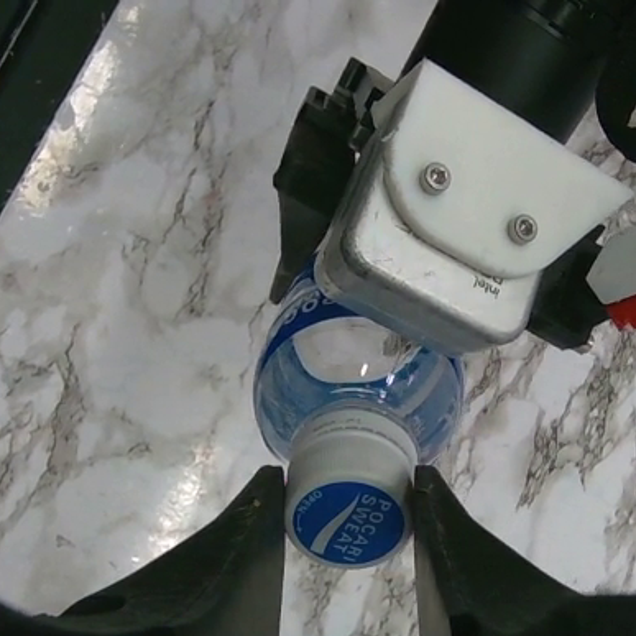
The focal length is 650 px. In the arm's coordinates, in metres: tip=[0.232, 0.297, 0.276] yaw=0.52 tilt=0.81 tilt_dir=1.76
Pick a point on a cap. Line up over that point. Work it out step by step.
Cap: at (349, 477)
Going straight down, the gripper lands at: (351, 483)
Offset right in the picture ≈ -0.006 m
Offset up in the picture ≈ 0.006 m
Picture right, in the arm's axes = (cos(yaw), sin(yaw)) = (cos(0.52), sin(0.52)) = (0.868, 0.497)
Picture up, in the arm's axes = (-sin(yaw), cos(yaw)) = (-0.497, 0.868)
Move = offset right × picture right + offset up × picture up = -0.006 × (0.868, 0.497) + 0.006 × (-0.497, 0.868) = (-0.008, 0.002) m
Target = tip + move = (0.232, 0.297) + (-0.008, 0.002) = (0.224, 0.299) m
Length of the move = √((-0.008)² + 0.002²) = 0.008 m
Already lined up (within 0.02 m)? 0.008 < 0.02, so yes
